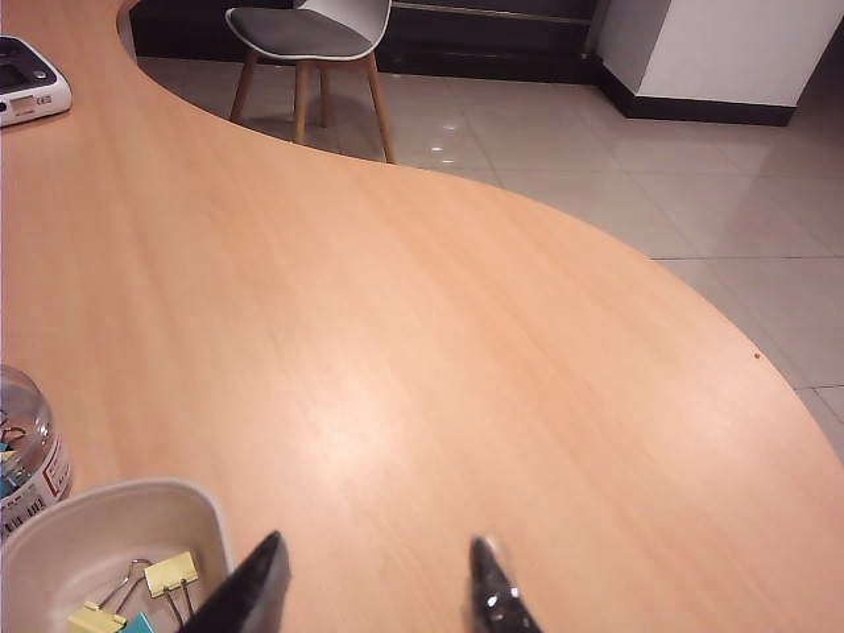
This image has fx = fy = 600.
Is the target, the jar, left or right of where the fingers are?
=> left
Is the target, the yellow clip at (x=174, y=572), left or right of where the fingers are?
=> left
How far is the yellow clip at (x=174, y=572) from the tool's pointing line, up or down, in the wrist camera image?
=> 223 mm down
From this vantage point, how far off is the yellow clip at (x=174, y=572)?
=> about 343 mm
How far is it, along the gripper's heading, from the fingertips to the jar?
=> about 180 mm
